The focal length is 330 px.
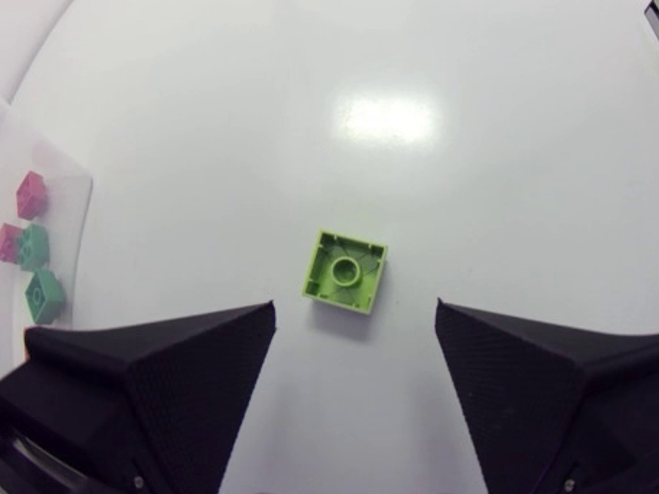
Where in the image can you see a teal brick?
(45, 294)

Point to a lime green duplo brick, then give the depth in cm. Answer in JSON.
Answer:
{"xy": [345, 271], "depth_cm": 15.3}

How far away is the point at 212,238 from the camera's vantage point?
0.604 ft

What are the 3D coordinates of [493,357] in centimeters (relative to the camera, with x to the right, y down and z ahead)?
(3.9, 2.7, 6.9)

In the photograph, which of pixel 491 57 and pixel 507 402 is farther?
pixel 491 57

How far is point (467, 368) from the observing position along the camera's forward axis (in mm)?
84

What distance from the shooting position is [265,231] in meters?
0.179

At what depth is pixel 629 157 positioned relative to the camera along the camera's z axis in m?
0.147

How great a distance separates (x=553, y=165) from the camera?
157mm

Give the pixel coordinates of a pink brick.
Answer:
[34,194]

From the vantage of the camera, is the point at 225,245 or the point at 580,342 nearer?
the point at 580,342

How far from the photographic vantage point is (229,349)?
0.263ft

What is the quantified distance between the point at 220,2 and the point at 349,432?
1.132ft

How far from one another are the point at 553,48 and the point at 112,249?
355mm

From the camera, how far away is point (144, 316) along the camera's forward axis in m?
0.184

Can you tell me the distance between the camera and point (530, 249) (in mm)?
152

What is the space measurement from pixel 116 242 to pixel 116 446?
20.1 cm

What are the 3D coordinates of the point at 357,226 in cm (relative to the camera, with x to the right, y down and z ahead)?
(1.4, -1.1, 17.1)

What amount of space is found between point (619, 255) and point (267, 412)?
8.83 inches

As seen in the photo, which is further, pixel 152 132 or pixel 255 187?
pixel 152 132
